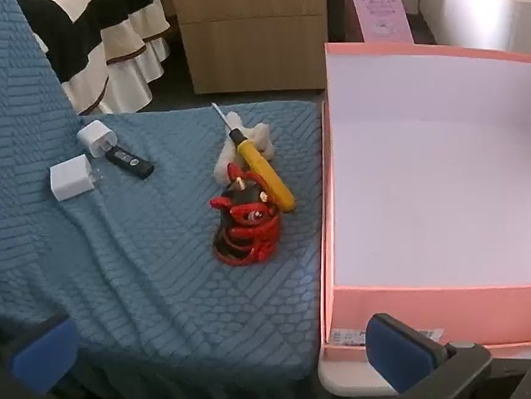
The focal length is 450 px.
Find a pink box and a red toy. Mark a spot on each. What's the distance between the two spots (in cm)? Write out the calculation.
Pink box: pixel (483, 214), depth ~ 44.6 cm
Red toy: pixel (246, 236), depth ~ 43.0 cm
Difference across the image ~ 27.1 cm
Depth difference = 44.6 - 43.0 = 1.6 cm
Total distance = sqrt(difference across the image**2 + depth difference**2) = sqrt(27.1**2 + 1.6**2) = 27.1 cm
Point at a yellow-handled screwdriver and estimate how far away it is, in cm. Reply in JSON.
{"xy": [250, 153], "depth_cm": 50.5}
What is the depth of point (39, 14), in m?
0.673
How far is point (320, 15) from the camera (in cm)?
104.9
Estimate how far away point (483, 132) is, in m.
0.525
